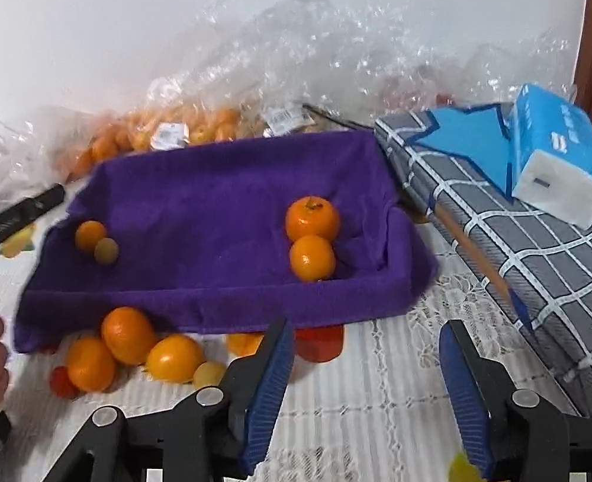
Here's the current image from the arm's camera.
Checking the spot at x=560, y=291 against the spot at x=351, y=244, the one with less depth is the spot at x=560, y=291.
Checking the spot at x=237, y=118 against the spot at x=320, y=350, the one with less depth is the spot at x=320, y=350.
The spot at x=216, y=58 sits 18.1 in from the camera.
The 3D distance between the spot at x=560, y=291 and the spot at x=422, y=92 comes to 12.2 in.
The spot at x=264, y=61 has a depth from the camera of 17.7 in.
